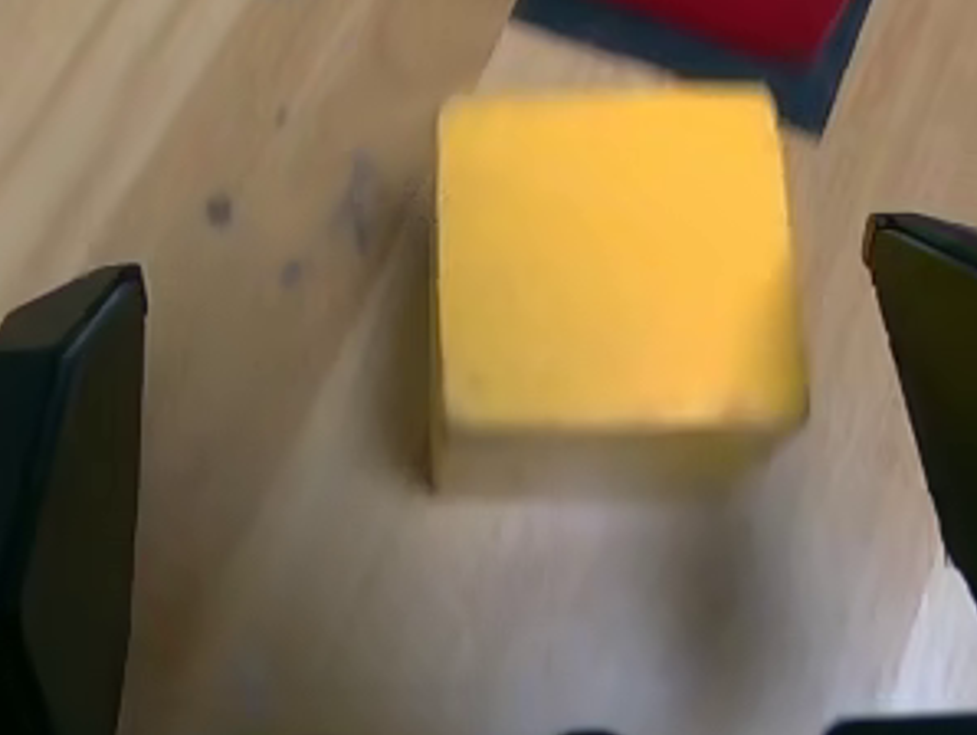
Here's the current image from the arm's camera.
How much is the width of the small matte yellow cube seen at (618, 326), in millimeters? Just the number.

37

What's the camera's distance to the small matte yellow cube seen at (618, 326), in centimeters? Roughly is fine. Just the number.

13

